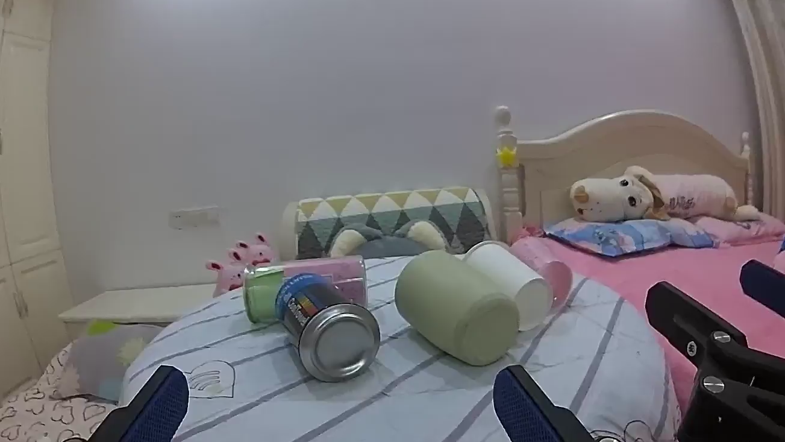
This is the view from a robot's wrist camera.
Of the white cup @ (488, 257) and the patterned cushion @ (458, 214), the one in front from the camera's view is the white cup.
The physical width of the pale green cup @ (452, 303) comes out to 3 inches.
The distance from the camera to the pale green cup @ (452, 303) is 11 inches.
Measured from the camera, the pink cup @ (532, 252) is 14 inches away.
